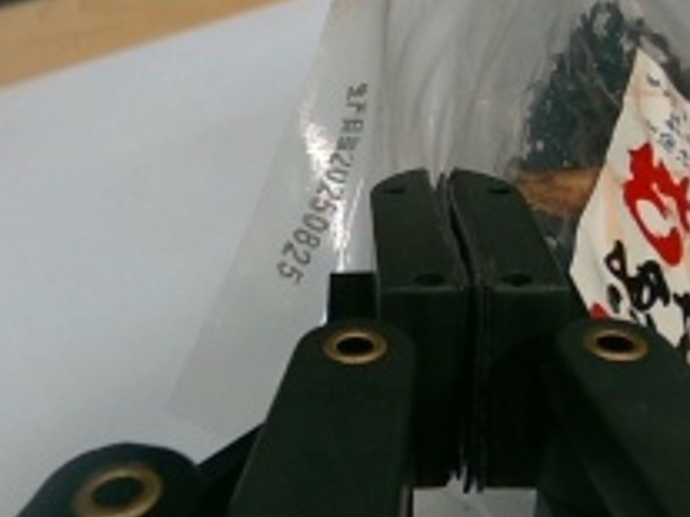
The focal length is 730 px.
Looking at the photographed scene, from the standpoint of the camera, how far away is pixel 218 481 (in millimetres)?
68

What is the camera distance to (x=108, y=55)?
0.315 meters

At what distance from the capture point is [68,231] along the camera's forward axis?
0.259 meters

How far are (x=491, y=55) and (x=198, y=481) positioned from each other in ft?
0.413

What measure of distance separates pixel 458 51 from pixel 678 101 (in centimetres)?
5.7

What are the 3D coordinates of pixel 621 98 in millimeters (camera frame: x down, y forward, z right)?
(-37, 163, 64)

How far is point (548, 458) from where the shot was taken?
0.085 meters

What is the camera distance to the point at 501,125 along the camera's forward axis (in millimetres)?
155

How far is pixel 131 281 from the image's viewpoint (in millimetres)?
249

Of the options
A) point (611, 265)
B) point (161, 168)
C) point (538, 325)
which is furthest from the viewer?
point (161, 168)

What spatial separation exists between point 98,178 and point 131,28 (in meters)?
0.109

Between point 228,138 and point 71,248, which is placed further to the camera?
point 228,138

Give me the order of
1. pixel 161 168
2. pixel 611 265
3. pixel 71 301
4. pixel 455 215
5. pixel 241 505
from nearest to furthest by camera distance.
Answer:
pixel 241 505 < pixel 455 215 < pixel 611 265 < pixel 71 301 < pixel 161 168

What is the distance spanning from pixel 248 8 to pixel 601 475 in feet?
1.112

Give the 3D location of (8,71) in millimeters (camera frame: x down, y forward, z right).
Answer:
(-80, 319, -143)

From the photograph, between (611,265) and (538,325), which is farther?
(611,265)

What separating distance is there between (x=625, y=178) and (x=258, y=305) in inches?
5.08

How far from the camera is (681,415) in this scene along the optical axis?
64mm

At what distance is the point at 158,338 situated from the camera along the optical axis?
0.772ft

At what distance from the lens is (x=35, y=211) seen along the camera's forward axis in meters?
0.263

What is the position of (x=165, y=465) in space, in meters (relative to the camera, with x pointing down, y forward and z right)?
(0.018, 0.065, -0.016)

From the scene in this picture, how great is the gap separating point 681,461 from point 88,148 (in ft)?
0.863
